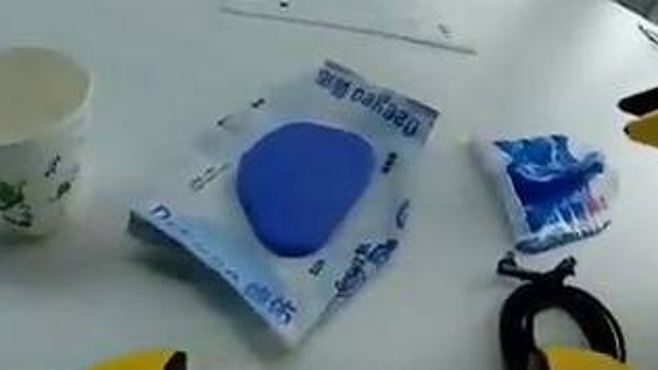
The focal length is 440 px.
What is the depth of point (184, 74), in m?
0.311
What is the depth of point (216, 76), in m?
0.321
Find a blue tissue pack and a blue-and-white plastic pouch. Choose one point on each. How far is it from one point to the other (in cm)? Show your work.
Blue tissue pack: pixel (556, 185), depth ≈ 33.7 cm
Blue-and-white plastic pouch: pixel (189, 207), depth ≈ 22.4 cm
Gap across the image ≈ 25.5 cm
Depth gap = 33.7 - 22.4 = 11.3 cm
Straight-line distance = √(gap across the image² + depth gap²) = √(25.5² + 11.3²) = 27.9 cm
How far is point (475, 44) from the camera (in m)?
0.514
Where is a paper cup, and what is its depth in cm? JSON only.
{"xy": [17, 107], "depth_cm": 17.4}
